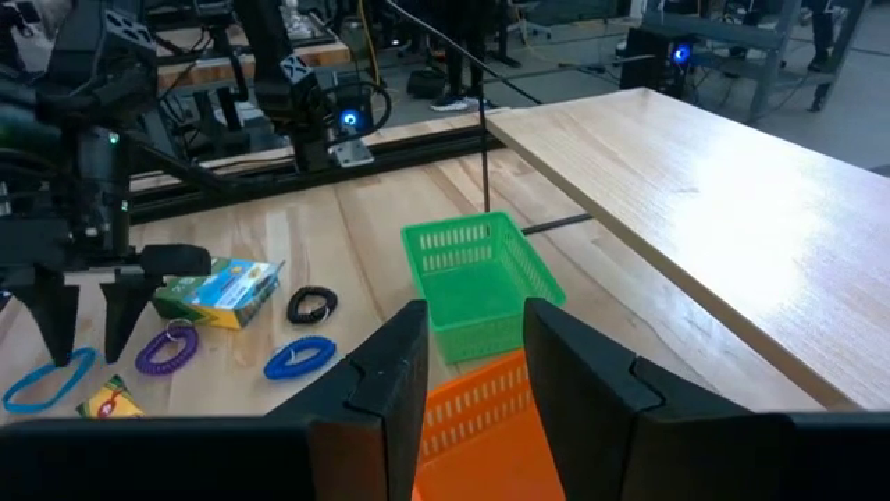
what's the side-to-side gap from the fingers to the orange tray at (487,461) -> 2.0 centimetres to the right.
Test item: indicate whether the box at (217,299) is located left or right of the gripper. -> Left.
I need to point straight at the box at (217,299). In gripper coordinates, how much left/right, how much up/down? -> 22.5 centimetres to the left / 14.0 centimetres down.
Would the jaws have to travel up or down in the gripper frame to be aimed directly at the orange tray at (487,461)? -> Down.
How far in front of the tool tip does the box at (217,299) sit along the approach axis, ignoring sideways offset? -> About 28.8 centimetres.
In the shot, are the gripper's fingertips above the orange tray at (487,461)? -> Yes.
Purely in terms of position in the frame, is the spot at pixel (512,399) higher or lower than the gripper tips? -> Lower.
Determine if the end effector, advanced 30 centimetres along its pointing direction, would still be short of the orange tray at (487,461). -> No.
